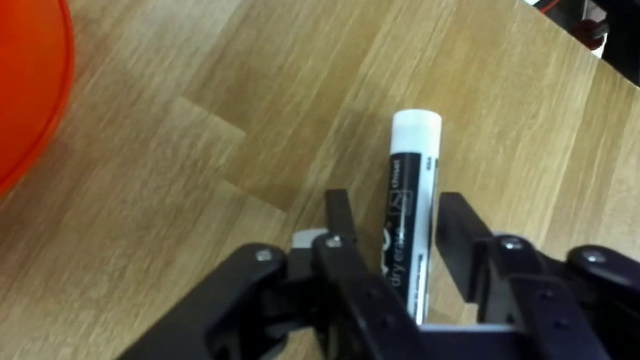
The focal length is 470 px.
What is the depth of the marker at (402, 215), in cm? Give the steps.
True span ≈ 1.6 cm
Endpoints: (385, 214), (432, 217)
Span in the image = √((432 − 385)² + (217 − 214)²) = 47 px
Depth = focal length × true span ÷ span in the image = 470 × 1.6 ÷ 47 = 16.0 cm
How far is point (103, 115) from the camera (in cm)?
15.6
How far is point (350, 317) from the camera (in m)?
0.090
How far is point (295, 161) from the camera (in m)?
0.175
